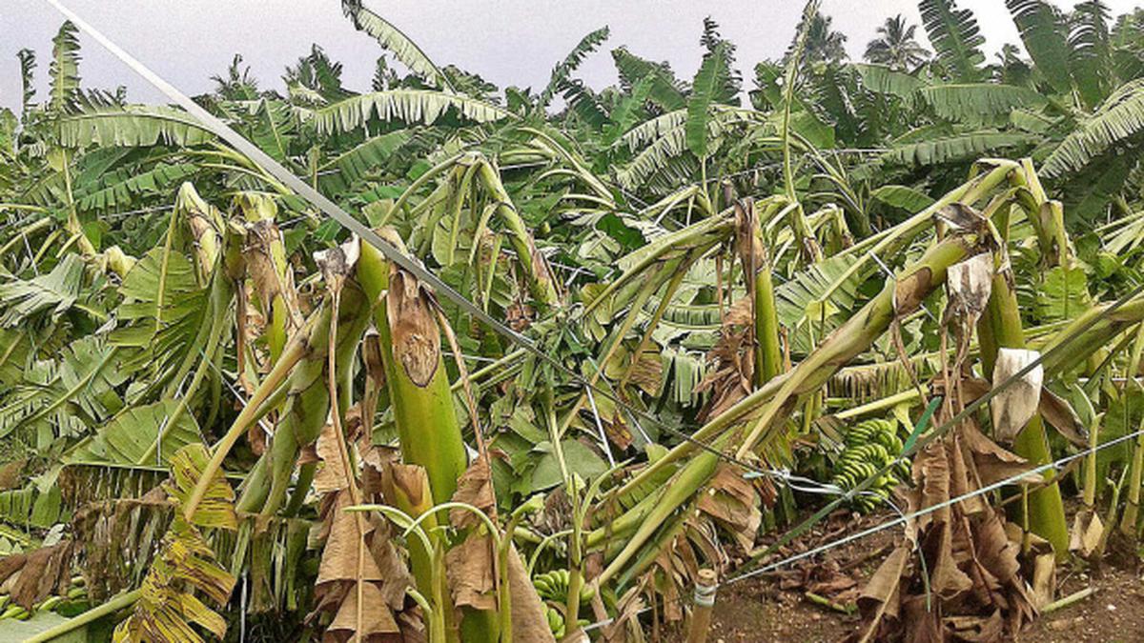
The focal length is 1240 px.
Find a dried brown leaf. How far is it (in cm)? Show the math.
Location: (412, 328)
Opposite edges: (395, 266), (424, 386)
Span in the image = sqrt((424 - 395)**2 + (386 - 266)**2) = 123 px
Actual span ~ 40.5 cm
Distance = focal length * actual span / span in the image = 1240 * 40.5 / 123 = 408.3 cm
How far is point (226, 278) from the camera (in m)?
5.220
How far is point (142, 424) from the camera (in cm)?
545.3
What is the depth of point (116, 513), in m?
4.822
